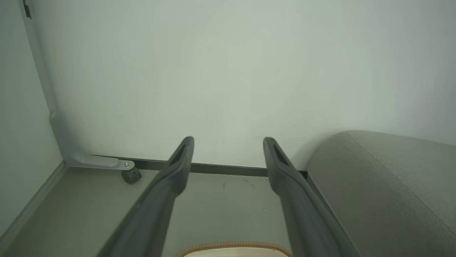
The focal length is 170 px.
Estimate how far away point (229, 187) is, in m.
0.716
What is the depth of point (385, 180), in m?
0.449
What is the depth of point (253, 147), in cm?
70.0
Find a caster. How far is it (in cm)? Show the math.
Position in the image: (132, 176)
Endpoints: (123, 178), (140, 173)
Size in the image = √((140 − 123)² + (178 − 173)²) = 18 px
Real size ≈ 6.1 cm
Depth = focal length × real size / size in the image = 170 × 6.1 / 18 = 57.6 cm
